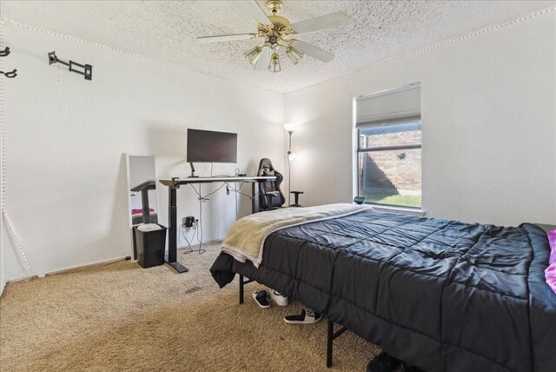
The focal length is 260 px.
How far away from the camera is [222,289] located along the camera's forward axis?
2.44 m

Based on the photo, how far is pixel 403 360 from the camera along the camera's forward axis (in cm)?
112

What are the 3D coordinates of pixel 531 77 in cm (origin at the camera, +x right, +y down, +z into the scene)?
(242, -103, 251)

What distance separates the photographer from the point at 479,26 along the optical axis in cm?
266

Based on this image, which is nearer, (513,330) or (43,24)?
(513,330)

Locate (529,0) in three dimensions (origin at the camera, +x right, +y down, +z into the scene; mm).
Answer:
(2155, -1590, 2252)

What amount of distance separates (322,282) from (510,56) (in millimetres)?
2976

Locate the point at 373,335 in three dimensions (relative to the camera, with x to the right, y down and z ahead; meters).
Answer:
(0.45, 0.69, 1.23)

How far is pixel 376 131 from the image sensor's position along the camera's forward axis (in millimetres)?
3830

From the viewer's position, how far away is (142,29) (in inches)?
105

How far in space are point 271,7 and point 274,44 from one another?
0.94 ft

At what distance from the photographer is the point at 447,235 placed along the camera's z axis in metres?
1.77

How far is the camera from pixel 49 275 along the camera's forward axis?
2.76 metres

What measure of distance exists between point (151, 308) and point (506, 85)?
3909 mm

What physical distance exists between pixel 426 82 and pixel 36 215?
15.1 ft

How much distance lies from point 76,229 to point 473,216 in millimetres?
4422

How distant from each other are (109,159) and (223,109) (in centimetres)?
177

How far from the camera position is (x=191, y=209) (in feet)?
12.6

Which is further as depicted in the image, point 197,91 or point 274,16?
point 197,91

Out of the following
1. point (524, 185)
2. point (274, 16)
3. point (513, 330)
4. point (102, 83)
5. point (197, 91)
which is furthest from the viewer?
point (197, 91)

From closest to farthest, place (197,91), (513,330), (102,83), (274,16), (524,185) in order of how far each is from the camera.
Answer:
(513,330) < (274,16) < (524,185) < (102,83) < (197,91)

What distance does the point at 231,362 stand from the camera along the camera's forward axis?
5.02ft

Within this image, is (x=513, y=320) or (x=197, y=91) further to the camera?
(x=197, y=91)
